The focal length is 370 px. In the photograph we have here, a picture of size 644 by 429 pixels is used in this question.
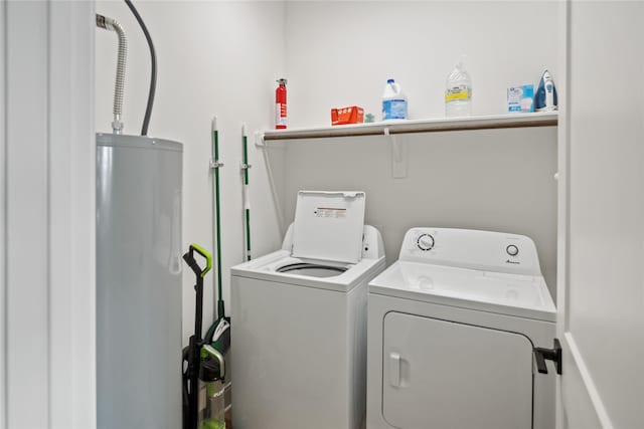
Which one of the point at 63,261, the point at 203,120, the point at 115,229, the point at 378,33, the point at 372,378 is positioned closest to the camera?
the point at 63,261

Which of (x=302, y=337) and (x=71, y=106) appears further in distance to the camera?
(x=302, y=337)

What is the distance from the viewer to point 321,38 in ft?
8.30

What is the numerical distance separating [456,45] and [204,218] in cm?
175

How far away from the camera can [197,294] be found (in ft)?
4.99

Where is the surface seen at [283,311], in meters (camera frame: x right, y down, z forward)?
(-0.19, 0.48, 1.79)

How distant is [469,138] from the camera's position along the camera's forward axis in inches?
84.0

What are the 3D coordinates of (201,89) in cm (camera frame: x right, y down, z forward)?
(-65, -67, 196)

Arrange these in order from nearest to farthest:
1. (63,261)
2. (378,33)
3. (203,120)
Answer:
(63,261) < (203,120) < (378,33)

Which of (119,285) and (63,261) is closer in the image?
(63,261)

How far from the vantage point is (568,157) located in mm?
829

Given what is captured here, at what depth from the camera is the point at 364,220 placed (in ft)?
8.05

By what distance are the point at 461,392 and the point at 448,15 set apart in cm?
202

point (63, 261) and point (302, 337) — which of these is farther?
point (302, 337)

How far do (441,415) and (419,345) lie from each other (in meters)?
0.30

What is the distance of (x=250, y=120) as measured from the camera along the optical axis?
2.33 metres

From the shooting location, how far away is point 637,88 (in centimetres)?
46

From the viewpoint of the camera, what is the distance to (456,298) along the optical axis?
1485 millimetres

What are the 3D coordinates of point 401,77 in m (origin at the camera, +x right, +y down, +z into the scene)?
(0.50, -0.86, 2.29)

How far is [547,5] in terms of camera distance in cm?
192

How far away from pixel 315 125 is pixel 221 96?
0.72 m

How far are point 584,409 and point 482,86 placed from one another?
72.8 inches

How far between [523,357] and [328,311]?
0.80 meters
